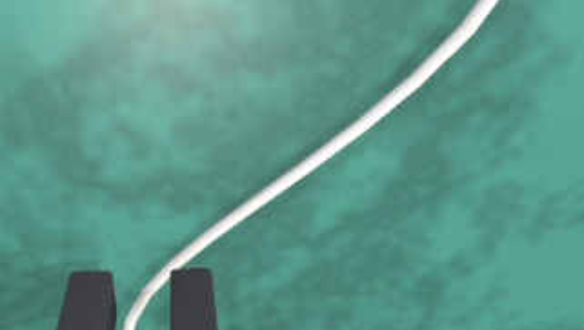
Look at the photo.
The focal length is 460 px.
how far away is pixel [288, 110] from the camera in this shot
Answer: Around 123 millimeters
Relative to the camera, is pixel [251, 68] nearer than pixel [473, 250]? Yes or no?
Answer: Yes
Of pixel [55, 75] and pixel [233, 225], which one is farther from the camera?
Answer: Pixel [233, 225]
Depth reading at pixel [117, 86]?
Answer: Around 108 millimeters
